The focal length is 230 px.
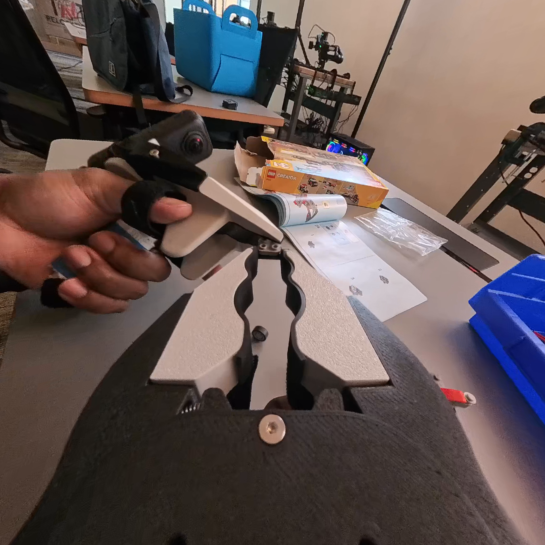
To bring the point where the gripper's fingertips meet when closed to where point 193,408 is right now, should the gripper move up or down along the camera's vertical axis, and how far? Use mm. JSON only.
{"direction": "down", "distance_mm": 52}

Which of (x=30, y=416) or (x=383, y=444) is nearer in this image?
(x=383, y=444)

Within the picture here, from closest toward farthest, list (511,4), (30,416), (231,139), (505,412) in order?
1. (30,416)
2. (505,412)
3. (231,139)
4. (511,4)

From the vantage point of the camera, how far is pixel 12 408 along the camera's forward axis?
0.468 ft

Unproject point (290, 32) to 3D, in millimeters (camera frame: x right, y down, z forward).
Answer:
(85, -1150, 1097)

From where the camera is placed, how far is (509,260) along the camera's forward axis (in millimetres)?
458

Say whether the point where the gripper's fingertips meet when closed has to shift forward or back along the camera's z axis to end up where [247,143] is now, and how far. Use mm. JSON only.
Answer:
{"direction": "forward", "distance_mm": 401}

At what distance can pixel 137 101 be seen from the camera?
0.75 meters

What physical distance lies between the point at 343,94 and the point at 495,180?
1.84m

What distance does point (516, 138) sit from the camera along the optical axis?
1.08m

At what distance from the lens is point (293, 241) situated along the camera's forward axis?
1.099ft

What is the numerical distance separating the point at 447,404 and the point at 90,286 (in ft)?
0.64

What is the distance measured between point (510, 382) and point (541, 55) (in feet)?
8.94

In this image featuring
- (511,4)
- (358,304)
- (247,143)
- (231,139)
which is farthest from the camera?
(511,4)

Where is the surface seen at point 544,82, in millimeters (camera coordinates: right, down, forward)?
(1950, -1360, 1639)

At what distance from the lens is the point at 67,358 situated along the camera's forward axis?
0.17 m

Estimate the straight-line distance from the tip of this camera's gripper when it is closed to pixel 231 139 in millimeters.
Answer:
1225

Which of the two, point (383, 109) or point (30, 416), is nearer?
point (30, 416)

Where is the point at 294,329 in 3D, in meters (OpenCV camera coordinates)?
(0.008, 0.020, 0.080)

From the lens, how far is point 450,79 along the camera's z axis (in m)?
2.07

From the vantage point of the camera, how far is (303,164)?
0.46 metres

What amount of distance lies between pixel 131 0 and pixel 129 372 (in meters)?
1.01

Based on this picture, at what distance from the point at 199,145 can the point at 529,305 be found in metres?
0.42

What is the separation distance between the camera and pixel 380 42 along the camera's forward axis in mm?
2487

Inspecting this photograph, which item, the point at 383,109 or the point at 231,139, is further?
the point at 383,109

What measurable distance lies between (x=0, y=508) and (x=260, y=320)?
0.18 metres

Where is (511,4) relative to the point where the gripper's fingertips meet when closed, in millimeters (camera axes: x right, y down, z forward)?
(1766, -1966, 1534)
